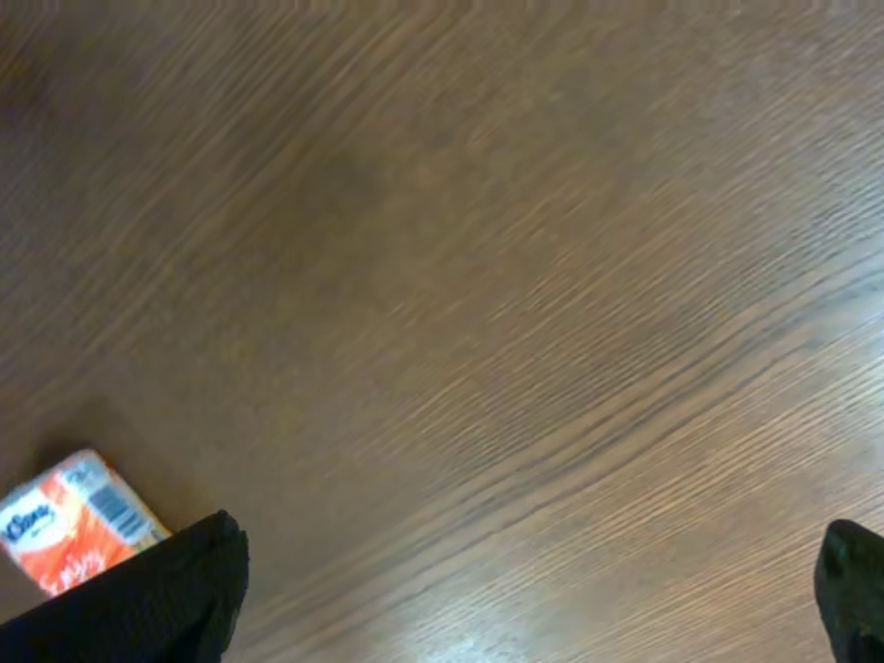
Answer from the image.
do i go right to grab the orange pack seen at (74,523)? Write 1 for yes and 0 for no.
0
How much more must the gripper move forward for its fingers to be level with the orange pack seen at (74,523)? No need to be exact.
approximately 133 mm
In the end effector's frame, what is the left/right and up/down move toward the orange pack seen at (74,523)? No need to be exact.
left 206 mm; down 119 mm
